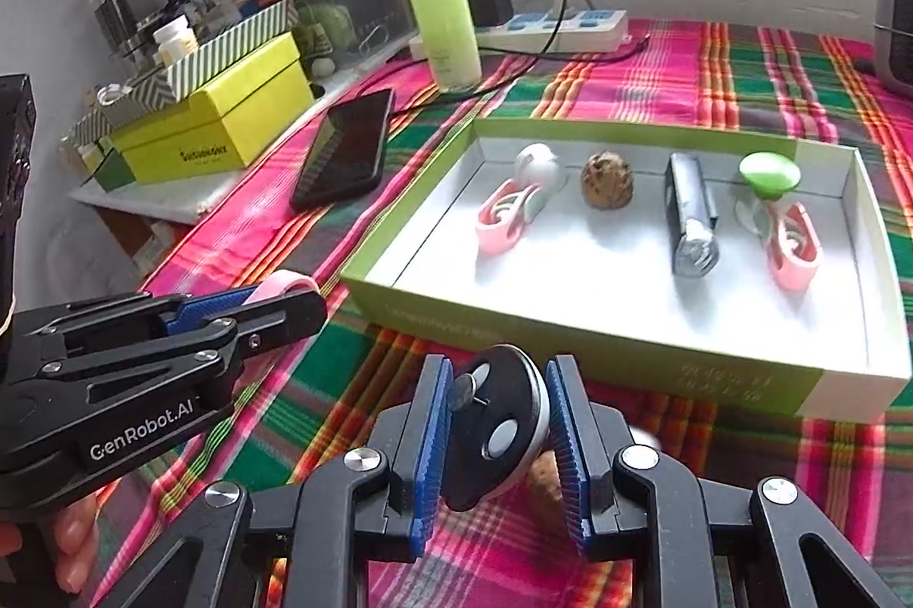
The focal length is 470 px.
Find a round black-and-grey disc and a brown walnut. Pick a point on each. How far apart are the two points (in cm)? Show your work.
Round black-and-grey disc: pixel (497, 434), depth: about 10.2 cm
Brown walnut: pixel (606, 177), depth: about 23.8 cm
Gap across the image: about 10.0 cm
Depth gap = 23.8 - 10.2 = 13.6 cm
Straight-line distance = sqrt(gap across the image^2 + depth gap^2) = sqrt(10.0^2 + 13.6^2) = 16.9 cm
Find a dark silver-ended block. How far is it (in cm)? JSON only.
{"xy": [690, 215], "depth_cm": 19.8}
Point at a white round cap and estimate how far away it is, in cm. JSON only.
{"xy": [539, 165], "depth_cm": 26.0}
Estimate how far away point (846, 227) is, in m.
0.202
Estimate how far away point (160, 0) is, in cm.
78.1
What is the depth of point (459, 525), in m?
0.151
